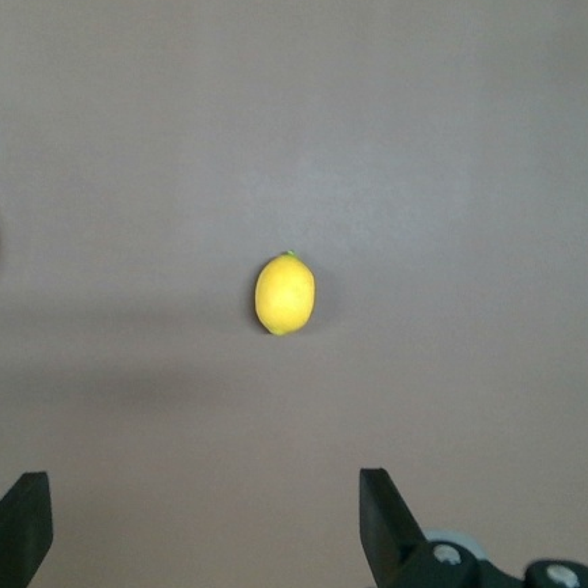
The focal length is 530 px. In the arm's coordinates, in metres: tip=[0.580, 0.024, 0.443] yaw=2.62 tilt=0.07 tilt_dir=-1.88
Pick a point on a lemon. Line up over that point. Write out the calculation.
Lemon: at (287, 284)
Going straight down, the gripper lands at: (233, 317)
Gap right in the picture ≈ 0.059 m
Gap up in the picture ≈ 0.040 m
Picture right, in the arm's axes = (cos(yaw), sin(yaw)) = (cos(2.62), sin(2.62)) = (-0.867, 0.498)
Picture up, in the arm's axes = (-sin(yaw), cos(yaw)) = (-0.498, -0.867)
Move = gap right × picture right + gap up × picture up = 0.059 × (-0.867, 0.498) + 0.040 × (-0.498, -0.867) = (-0.071, -0.005) m
New position = tip + move = (0.580, 0.024) + (-0.071, -0.005) = (0.509, 0.019) m
Length of the move = √((-0.071)² + (-0.005)²) = 0.071 m
Lined up to begin with (within 0.02 m)? 0.071 ≥ 0.02, so no
